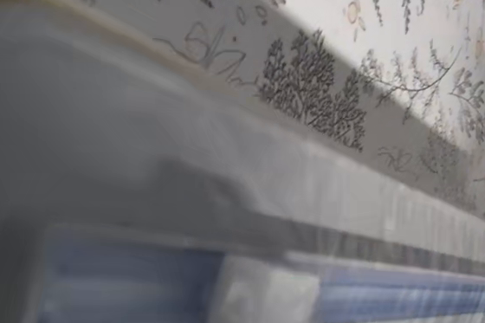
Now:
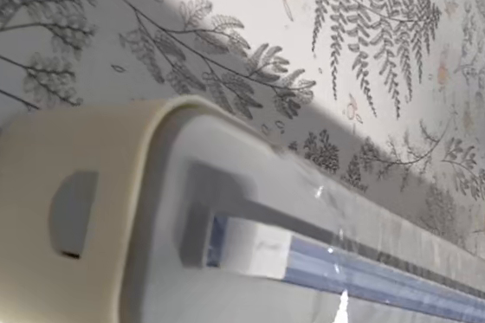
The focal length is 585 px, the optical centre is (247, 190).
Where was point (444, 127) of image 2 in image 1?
[455, 54]
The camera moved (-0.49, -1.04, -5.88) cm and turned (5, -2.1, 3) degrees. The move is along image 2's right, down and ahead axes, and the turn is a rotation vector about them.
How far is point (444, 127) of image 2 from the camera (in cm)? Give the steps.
In image 1: (455, 54)
Lens distortion: small, but non-square pixels can throw off triangulation
Estimated depth ≈ 39.4 cm
